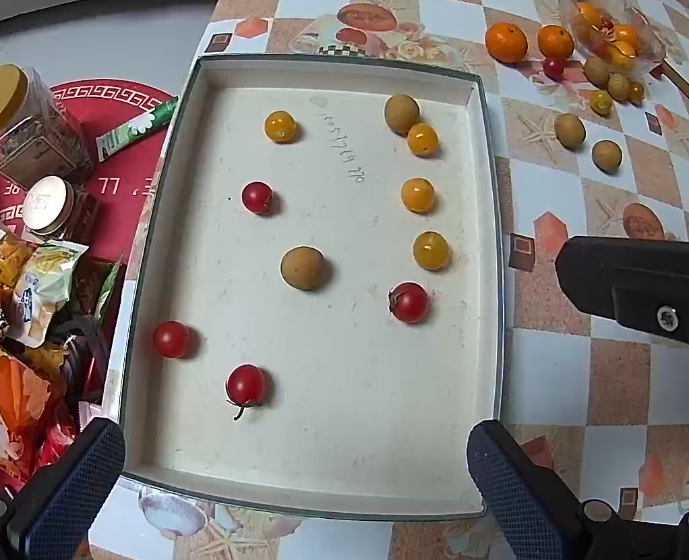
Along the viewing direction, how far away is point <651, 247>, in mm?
About 69 millimeters.
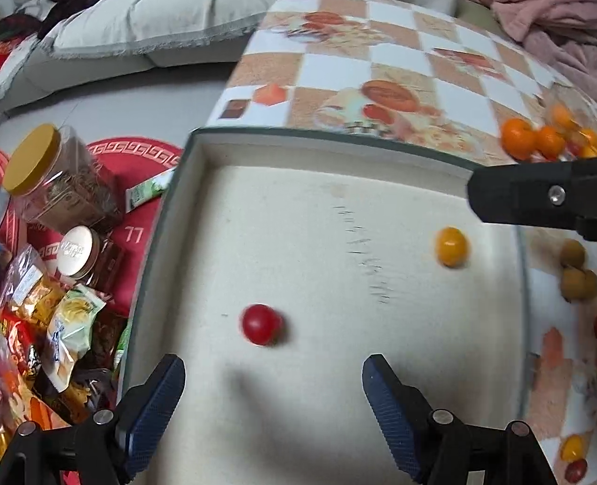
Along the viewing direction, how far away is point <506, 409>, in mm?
About 130 millimeters.
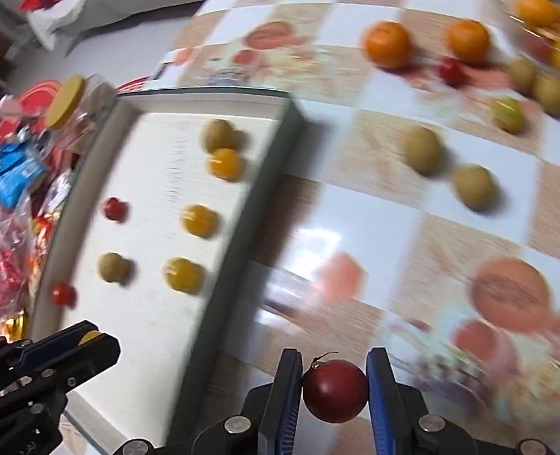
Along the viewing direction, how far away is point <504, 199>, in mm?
About 176 millimeters.
